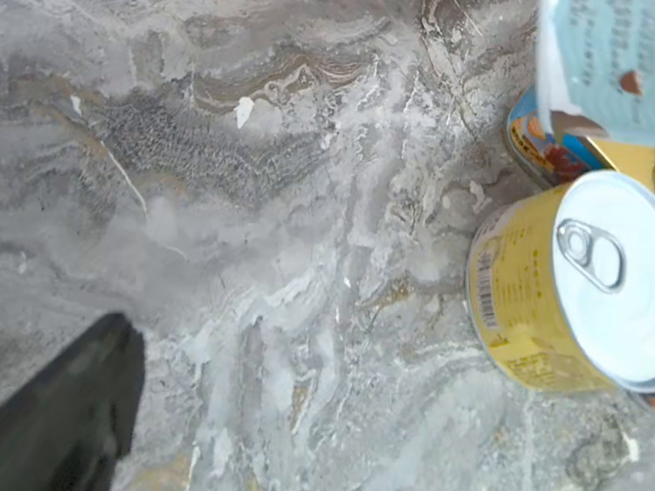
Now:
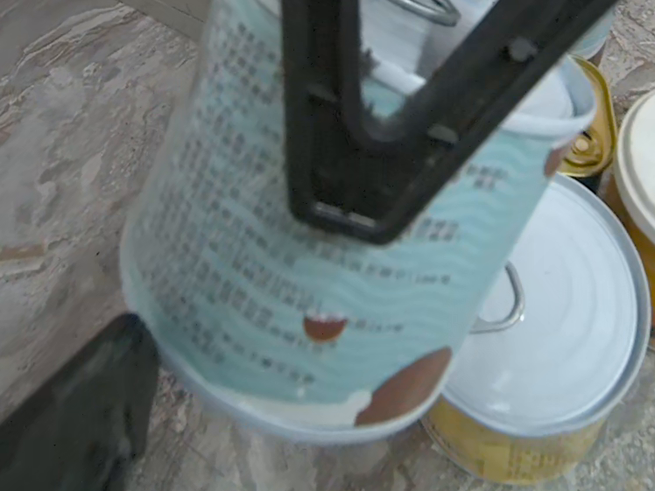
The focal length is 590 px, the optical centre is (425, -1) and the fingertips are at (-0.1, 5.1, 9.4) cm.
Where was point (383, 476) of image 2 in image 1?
[428, 292]
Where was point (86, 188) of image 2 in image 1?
out of view
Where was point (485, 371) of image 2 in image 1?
[581, 302]
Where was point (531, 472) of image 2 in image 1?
[524, 373]
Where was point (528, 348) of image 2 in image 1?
[607, 315]
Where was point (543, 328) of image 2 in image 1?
[622, 312]
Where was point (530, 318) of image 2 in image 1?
[618, 300]
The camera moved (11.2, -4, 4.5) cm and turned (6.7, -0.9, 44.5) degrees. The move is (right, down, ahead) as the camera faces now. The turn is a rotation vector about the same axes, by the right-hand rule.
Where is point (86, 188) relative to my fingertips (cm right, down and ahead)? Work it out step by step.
In image 1: out of view, so can't triangulate
Estimated depth ≈ 27.4 cm
Right of the camera ≈ -15.8 cm
Down from the camera ≈ 8.2 cm
Offset = (right, down, depth) - fingertips = (-15.8, 8.2, 27.4) - (-0.1, 5.1, 9.4) = (-15.7, 3.1, 18.0) cm
Between the fingers? no
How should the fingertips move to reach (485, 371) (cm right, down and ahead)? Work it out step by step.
In image 1: (581, 302)
Lens distortion: small
Corrected for the turn = (581, 302) rotated by (-6.7, 0.9, -44.5) degrees = (803, 172)
Disparity in x = 803 - 485 = 318 px
Pixels from centre = 803 - 425 = 378 px
Depth = (focal length * move right - pixels from centre * move ahead) / disparity = (590 * 11.2 - 378 * 4.5) / 318 = (6608 - 1701) / 318 = 4907 / 318 = 15.4 cm
Right of the camera ≈ 1.6 cm
Down from the camera ≈ 9.1 cm
Offset = (right, down, depth) - fingertips = (1.6, 9.1, 15.4) - (-0.1, 5.1, 9.4) = (1.7, 4.0, 6.0) cm
Between the fingers? no
